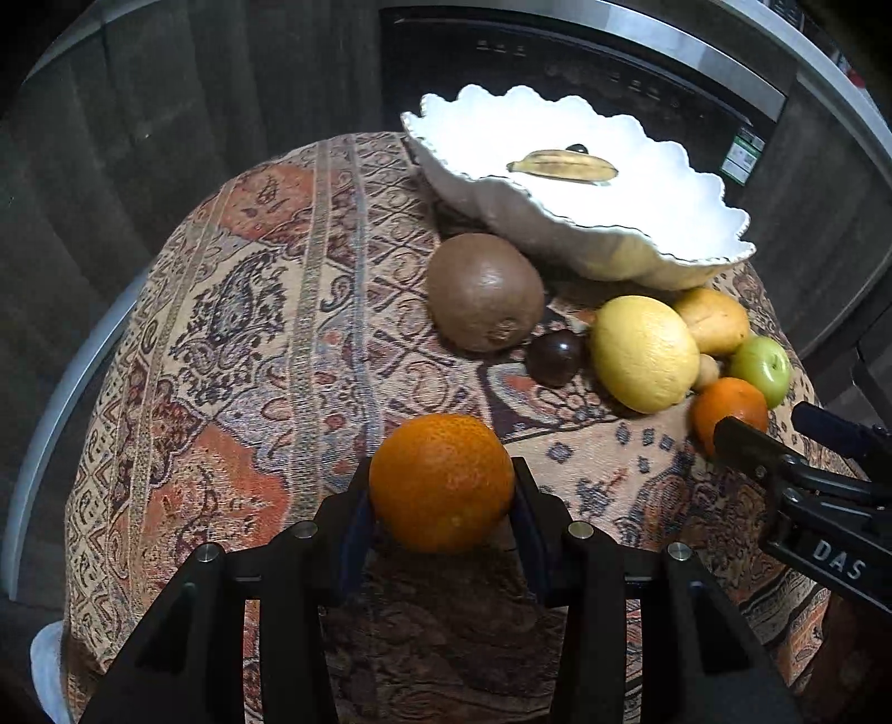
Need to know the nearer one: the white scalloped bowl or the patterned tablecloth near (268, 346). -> white scalloped bowl
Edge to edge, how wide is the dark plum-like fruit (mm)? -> 28
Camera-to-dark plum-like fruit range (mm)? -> 155
